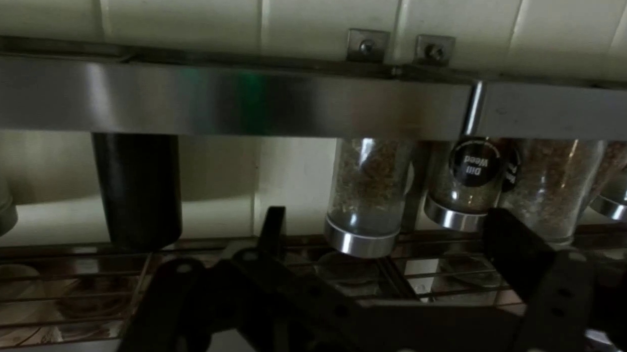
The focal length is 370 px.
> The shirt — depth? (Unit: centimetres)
can't see any shirt
